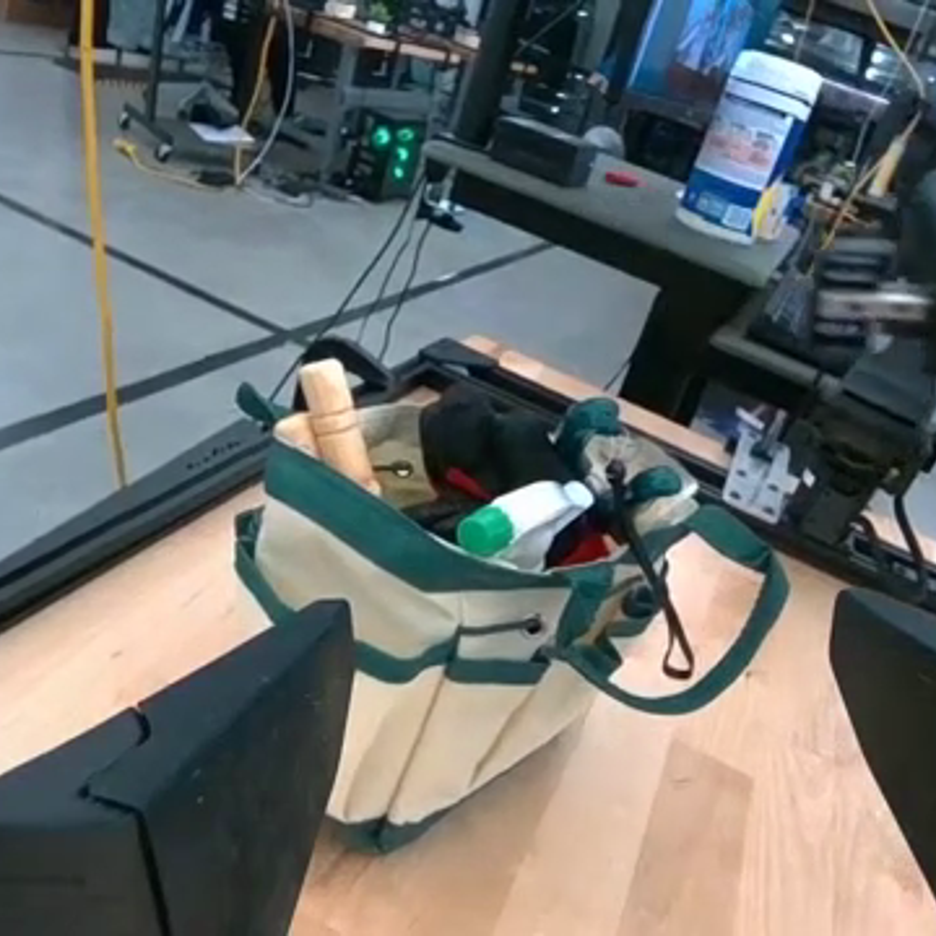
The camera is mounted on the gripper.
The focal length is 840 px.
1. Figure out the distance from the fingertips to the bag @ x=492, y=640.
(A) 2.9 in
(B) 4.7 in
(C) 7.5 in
C
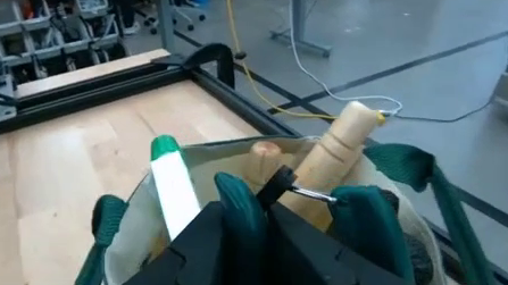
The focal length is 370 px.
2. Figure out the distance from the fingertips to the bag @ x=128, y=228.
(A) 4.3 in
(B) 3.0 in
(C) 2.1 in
C
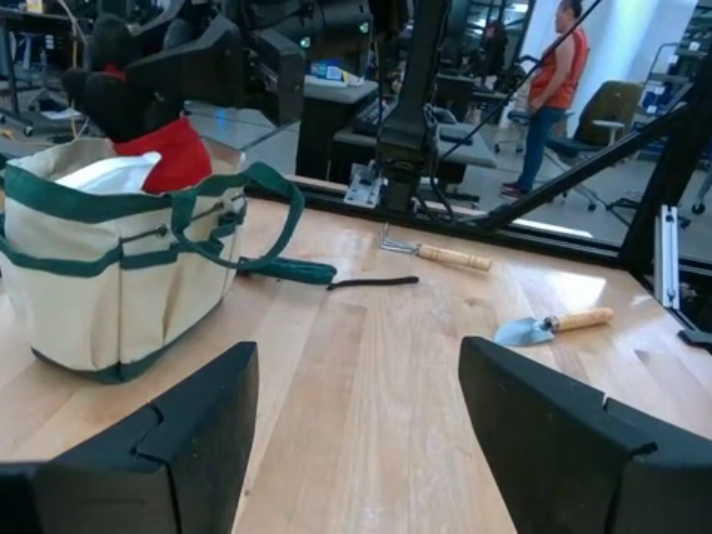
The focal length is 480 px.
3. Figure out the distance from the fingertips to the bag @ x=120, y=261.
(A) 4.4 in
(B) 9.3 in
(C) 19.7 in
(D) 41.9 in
B
